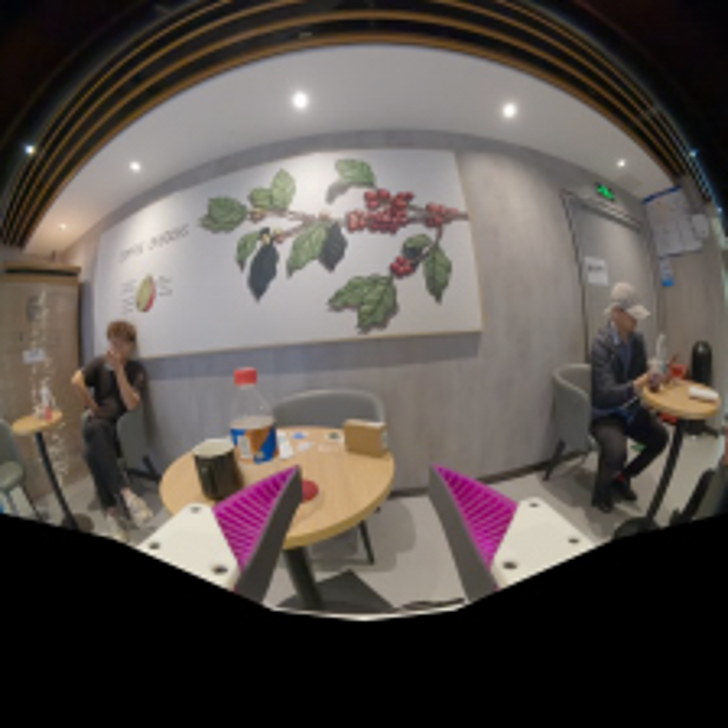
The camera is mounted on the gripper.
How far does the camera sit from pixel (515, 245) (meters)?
Around 1.521 m
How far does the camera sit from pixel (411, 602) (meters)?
Around 0.831 m
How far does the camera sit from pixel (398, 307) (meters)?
Around 1.538 m
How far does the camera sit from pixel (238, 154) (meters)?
Around 1.435 m
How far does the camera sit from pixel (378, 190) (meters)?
Around 1.449 m
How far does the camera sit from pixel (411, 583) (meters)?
Around 0.948 m
